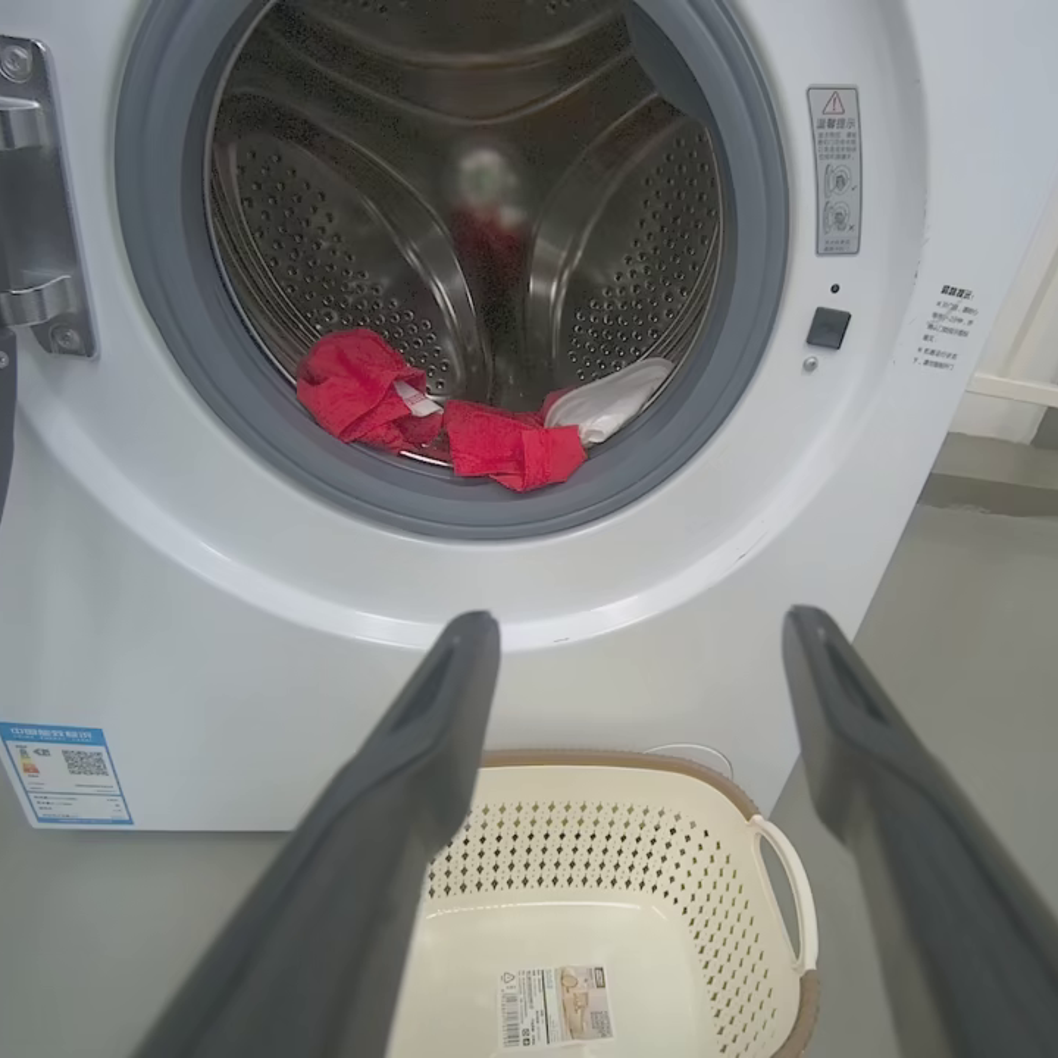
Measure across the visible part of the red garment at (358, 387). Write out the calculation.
True size ≈ 10.1 cm
Edge pixels: (311, 349), (426, 442)
Size in the image = √((426 - 311)² + (442 - 349)²) = 148 px
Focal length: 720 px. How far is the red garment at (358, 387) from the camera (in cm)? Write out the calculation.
Depth = focal length × true size / size in the image = 720 × 10.1 / 148 = 49.1 cm
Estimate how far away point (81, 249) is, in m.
0.35
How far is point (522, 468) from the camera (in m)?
0.49
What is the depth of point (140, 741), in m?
0.50
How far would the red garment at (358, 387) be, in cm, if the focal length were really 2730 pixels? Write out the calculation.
Depth = focal length × true size / size in the image = 2730 × 10.1 / 148 = 186.3 cm
